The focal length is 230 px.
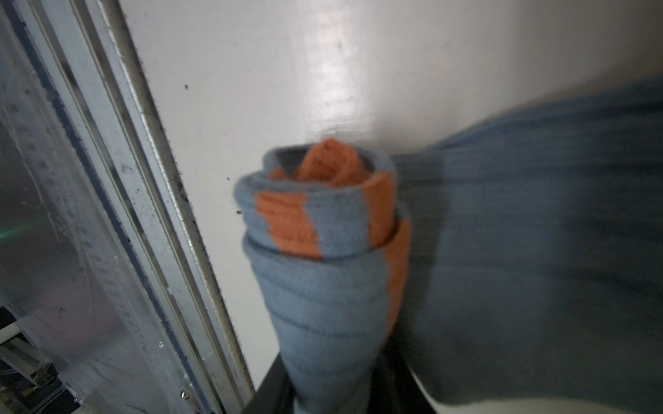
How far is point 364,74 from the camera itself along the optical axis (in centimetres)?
6.7

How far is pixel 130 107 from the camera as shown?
0.105m

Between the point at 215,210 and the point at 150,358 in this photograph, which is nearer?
the point at 215,210

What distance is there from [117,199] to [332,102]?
5.73 inches

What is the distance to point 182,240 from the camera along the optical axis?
0.128m

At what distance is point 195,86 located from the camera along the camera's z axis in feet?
0.296

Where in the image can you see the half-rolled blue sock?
(323, 287)

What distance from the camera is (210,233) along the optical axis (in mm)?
122

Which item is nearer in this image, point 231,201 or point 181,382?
point 231,201

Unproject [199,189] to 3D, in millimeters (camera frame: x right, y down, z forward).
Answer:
(-68, -5, 112)

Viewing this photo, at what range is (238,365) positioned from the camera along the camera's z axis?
6.49 inches

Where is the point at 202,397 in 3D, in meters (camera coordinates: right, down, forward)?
(-0.124, 0.166, 0.210)

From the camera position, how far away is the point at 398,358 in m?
0.071

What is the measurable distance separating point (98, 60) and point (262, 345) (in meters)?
0.159

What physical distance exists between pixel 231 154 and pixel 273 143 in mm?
23

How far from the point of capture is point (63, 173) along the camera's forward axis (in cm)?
14.2

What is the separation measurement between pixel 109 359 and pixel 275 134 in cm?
35.3

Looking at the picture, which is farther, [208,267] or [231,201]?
[208,267]
